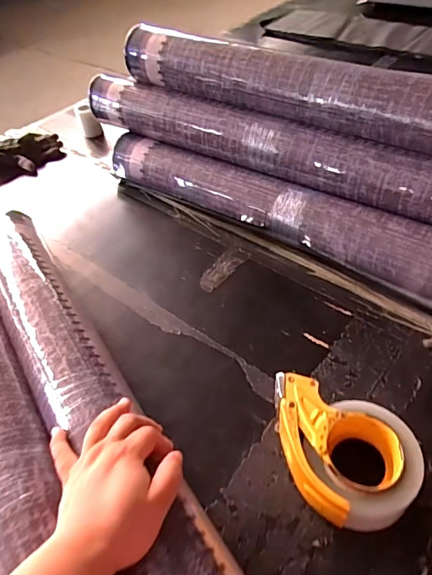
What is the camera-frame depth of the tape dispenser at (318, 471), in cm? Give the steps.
Opposite edges: (277, 373), (395, 522)
True size across the view ≈ 20.1 cm
Size in the image = √((395 − 277)² + (522 − 373)²) = 190 px
Focal length ≈ 450 px
Distance = focal length × true size / size in the image = 450 × 20.1 / 190 = 47.6 cm
